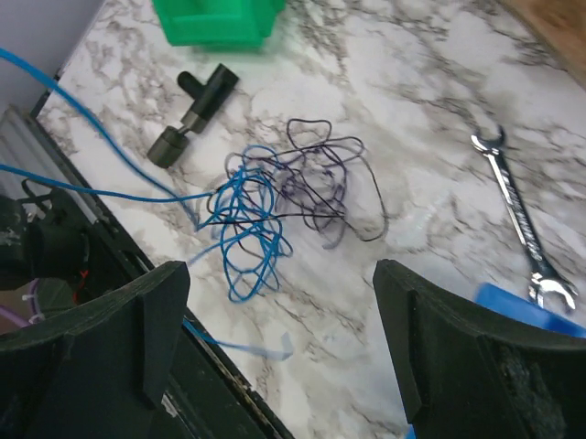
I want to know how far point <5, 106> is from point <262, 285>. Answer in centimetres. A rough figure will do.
52
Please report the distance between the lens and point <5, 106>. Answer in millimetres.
547
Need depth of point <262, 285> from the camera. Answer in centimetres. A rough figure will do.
35
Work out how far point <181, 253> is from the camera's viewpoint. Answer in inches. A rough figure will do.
15
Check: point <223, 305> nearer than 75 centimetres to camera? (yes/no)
Yes
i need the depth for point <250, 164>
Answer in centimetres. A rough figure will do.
37
